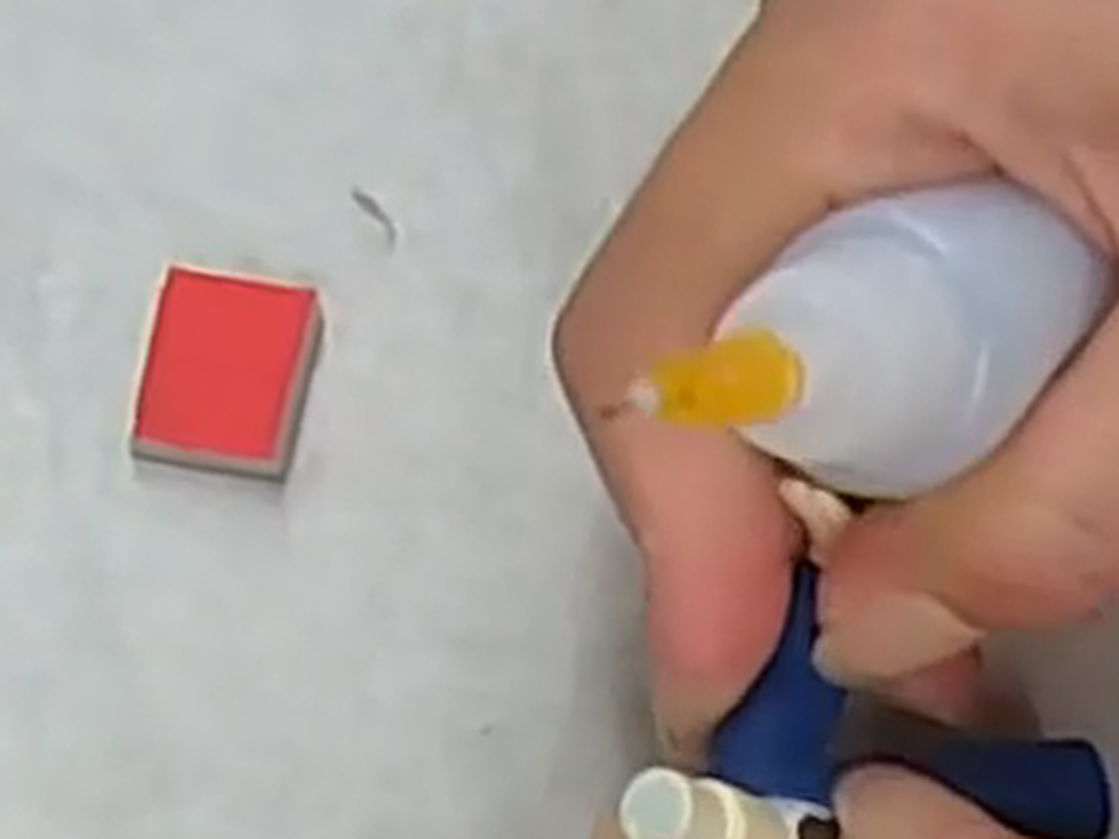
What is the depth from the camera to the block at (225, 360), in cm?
23.9
